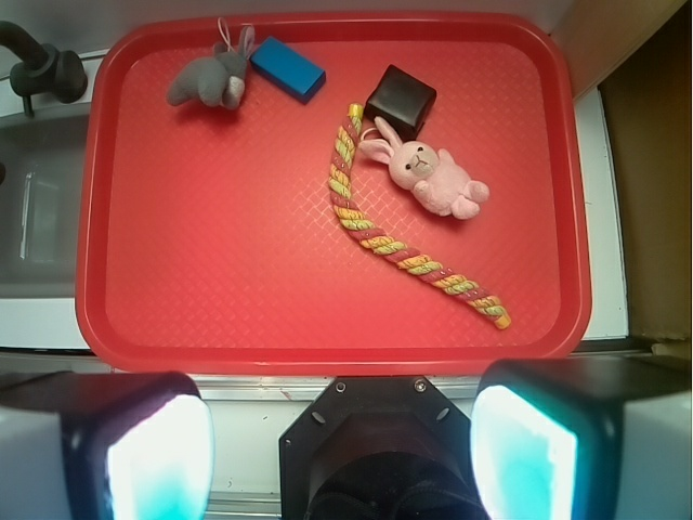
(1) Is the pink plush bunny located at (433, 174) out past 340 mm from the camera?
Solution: No.
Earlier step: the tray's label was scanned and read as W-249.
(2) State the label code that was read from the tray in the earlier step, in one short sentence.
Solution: The tray's label was read as W-249.
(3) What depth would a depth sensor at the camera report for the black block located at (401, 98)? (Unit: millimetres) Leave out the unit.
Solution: 280
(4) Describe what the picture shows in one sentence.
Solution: A red tray holds a gray plush animal, a blue block, a black block, a pink plush bunny and a twisted multicolored rope, with a gripper visible at the bottom edge.
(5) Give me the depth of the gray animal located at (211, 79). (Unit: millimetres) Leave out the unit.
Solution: 259
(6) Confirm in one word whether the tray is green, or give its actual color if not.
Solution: Red
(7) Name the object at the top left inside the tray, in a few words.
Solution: A gray plush animal
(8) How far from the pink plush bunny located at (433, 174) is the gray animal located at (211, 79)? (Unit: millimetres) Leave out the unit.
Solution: 180
